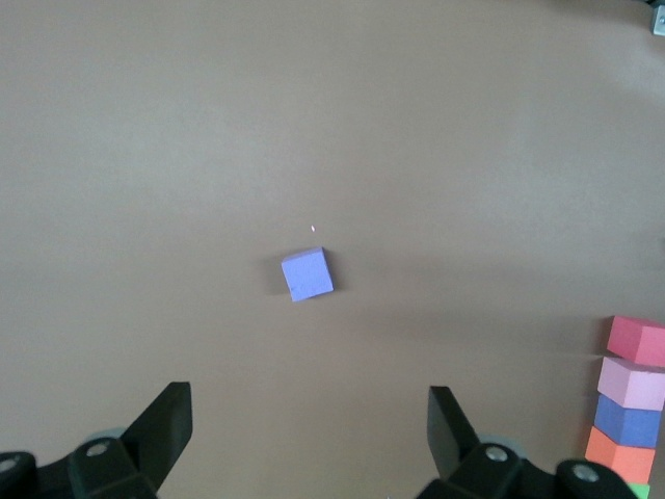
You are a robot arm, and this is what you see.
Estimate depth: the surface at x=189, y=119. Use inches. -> 23.7 in
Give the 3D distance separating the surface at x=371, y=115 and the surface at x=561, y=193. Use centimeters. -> 32.5 cm
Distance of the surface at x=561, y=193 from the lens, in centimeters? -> 63.2 cm
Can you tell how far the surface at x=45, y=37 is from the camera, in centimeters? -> 58.2 cm
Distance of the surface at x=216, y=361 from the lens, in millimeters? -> 646 mm
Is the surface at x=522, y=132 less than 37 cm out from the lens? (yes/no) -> No
